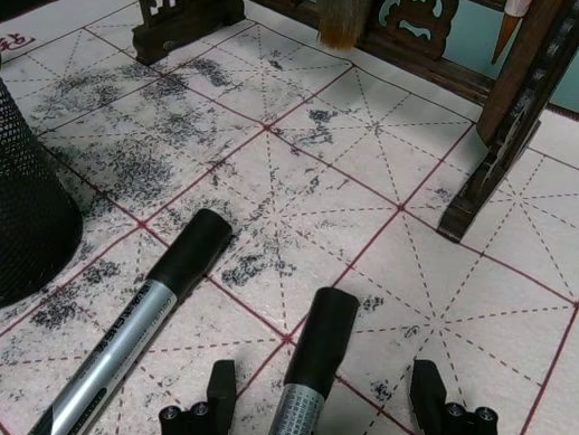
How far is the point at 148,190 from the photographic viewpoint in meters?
0.25

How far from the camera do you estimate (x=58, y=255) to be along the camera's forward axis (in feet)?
0.70

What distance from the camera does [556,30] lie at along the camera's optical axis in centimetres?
17.8

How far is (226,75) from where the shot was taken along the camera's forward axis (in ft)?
1.06

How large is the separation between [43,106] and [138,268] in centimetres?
15.4

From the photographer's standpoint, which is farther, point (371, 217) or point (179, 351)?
point (371, 217)

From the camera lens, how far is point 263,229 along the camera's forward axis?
0.769 ft

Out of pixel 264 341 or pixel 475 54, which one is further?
pixel 475 54

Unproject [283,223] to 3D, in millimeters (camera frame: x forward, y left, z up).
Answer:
(238, 3, -3)

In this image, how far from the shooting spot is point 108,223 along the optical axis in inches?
9.28

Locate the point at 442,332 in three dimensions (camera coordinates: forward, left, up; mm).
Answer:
(198, -70, -53)

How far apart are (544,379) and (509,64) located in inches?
5.62

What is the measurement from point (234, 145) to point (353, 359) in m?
0.15

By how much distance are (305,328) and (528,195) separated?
161 mm

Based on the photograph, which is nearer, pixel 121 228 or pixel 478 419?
pixel 478 419

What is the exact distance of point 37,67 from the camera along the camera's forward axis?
327 mm

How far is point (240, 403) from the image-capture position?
17.9cm
